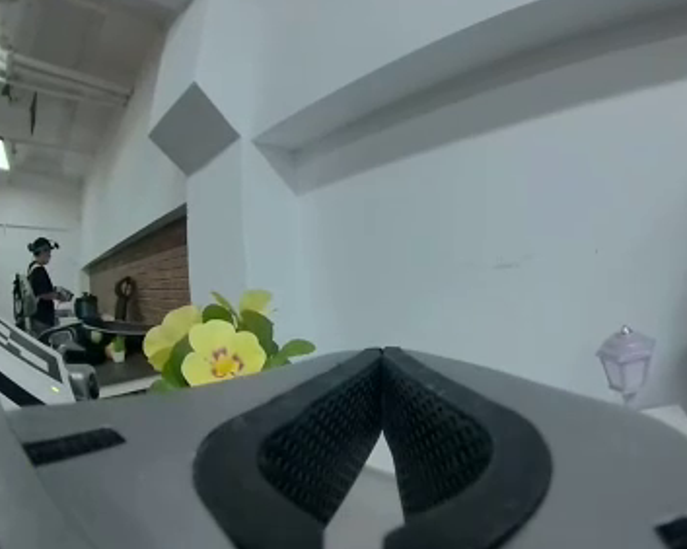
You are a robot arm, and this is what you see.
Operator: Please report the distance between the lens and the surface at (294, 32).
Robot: The estimated depth of the surface at (294, 32) from the camera is 25.0 inches.
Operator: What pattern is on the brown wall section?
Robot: rows of bricks
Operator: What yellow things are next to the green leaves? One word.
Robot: flowers
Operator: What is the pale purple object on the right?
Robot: a small lantern
